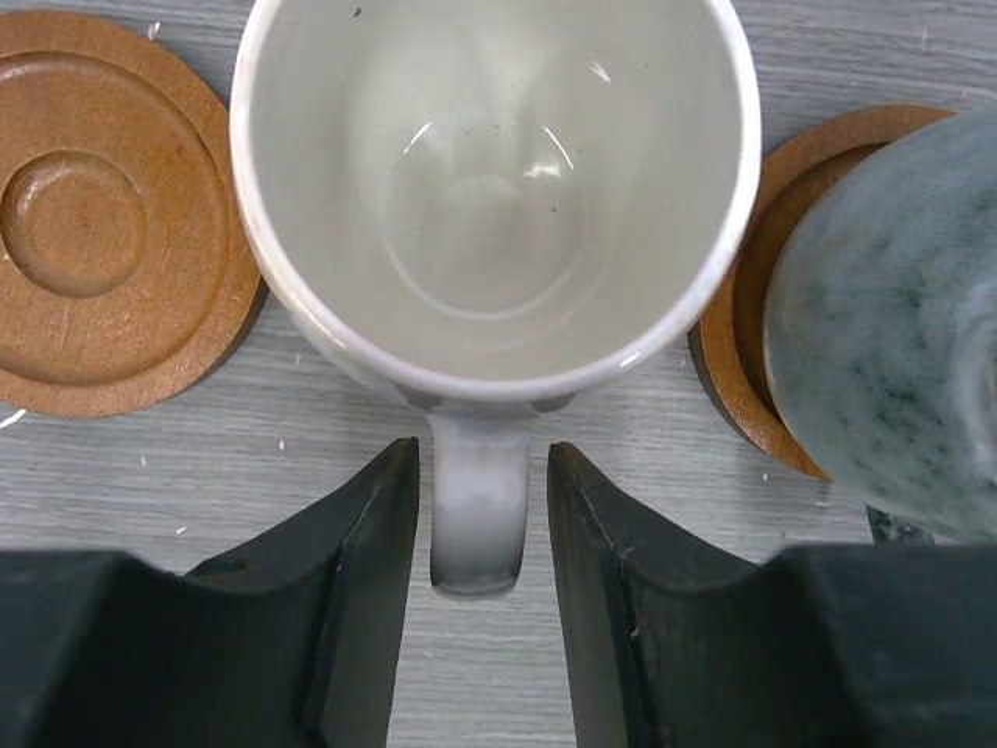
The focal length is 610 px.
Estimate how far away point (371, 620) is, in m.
0.09
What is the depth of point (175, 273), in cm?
17.3
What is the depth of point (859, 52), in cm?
17.8
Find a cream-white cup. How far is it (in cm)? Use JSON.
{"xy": [496, 187], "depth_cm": 16.6}
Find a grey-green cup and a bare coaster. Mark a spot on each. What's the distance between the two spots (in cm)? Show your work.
Grey-green cup: at (888, 328), depth ≈ 10.9 cm
Bare coaster: at (102, 211), depth ≈ 17.3 cm
Offset across the image ≈ 18.7 cm
Depth offset = 17.3 − 10.9 = 6.4 cm
Distance = √(offset across the image² + depth offset²) = √(18.7² + 6.4²) = 19.8 cm
